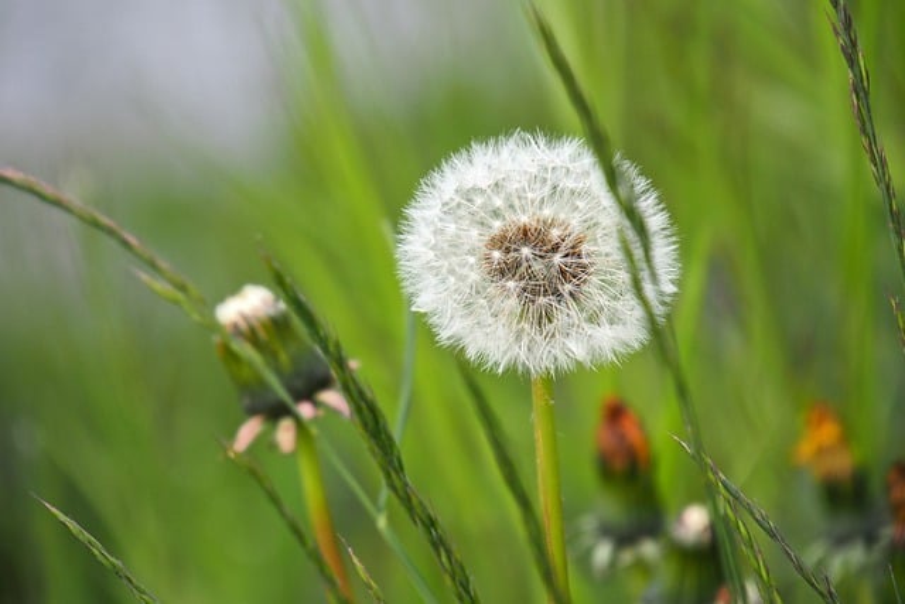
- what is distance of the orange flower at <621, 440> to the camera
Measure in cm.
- From the look of it, the orange flower at <621, 440> is 37.1 cm from the camera.
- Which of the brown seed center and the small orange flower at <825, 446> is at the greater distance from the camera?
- From the camera's viewpoint, the farther of the brown seed center and the small orange flower at <825, 446> is the small orange flower.
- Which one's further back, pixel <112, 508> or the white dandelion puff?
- When pixel <112, 508> and the white dandelion puff are compared by camera distance, the farther is pixel <112, 508>.
